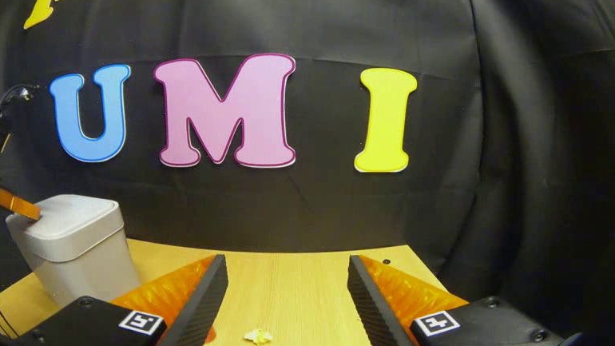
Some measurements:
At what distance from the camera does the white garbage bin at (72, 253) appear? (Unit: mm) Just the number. 232
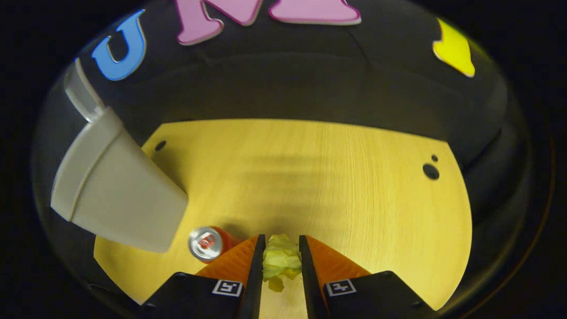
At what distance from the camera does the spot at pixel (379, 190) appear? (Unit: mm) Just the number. 286
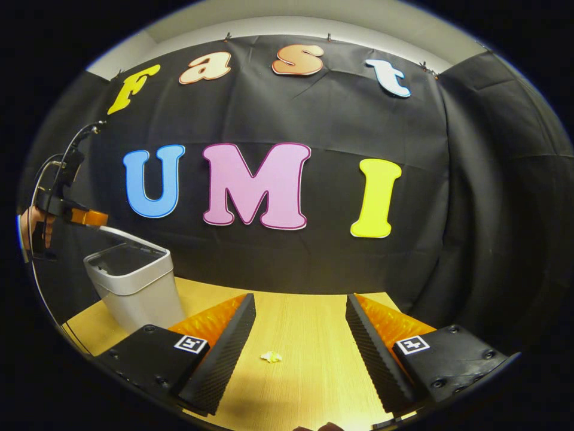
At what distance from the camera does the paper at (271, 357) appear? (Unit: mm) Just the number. 320
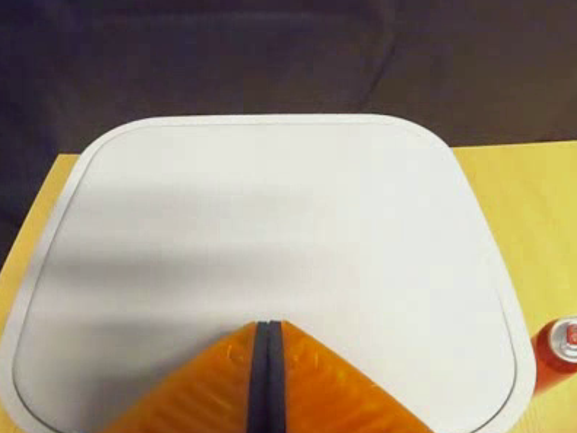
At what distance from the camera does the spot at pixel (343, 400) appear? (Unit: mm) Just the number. 113
